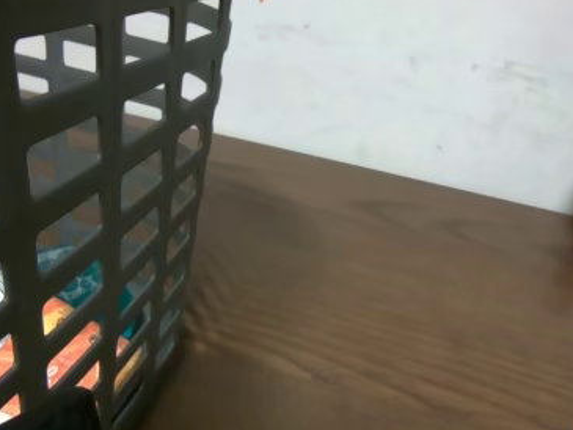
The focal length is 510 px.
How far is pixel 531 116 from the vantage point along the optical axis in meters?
0.522

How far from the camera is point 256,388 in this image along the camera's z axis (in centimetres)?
30.6

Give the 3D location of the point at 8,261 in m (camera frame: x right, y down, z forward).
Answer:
(-0.066, 0.011, 0.128)

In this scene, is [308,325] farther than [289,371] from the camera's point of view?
Yes

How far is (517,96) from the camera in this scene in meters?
0.518

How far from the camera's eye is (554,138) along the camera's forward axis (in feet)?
1.722

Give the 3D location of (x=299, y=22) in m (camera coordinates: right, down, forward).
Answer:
(0.015, -0.206, 0.558)

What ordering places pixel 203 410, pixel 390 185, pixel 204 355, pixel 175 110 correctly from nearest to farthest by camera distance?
pixel 175 110 → pixel 203 410 → pixel 204 355 → pixel 390 185

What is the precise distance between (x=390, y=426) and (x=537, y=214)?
0.369 meters

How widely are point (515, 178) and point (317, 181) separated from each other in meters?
0.225

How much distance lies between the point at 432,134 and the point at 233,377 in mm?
374

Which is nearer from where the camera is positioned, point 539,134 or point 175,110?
point 175,110

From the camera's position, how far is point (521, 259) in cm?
46.2

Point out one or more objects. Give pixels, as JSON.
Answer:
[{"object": "basket wall", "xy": [38, 192]}]

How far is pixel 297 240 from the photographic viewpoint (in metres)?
0.453

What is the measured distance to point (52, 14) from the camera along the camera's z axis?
0.117 m

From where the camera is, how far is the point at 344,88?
1.884 ft

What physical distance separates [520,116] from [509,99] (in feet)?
0.074
